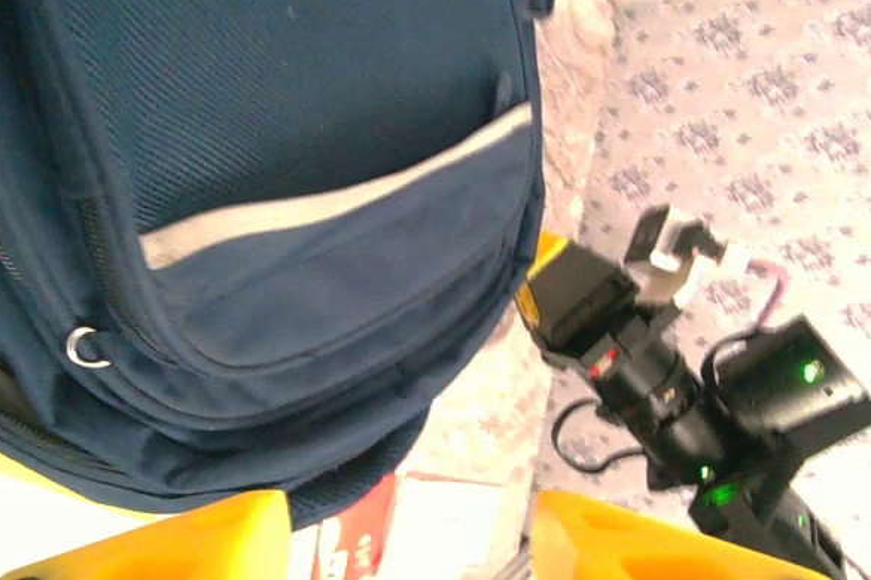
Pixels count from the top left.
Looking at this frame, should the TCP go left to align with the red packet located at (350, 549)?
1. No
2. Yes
2. Yes

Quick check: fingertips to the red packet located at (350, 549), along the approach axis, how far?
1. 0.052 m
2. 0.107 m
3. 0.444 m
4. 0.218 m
4. 0.218 m

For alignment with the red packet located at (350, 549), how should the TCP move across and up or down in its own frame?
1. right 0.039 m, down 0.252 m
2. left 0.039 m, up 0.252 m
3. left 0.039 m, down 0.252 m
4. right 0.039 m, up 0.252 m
3. left 0.039 m, down 0.252 m

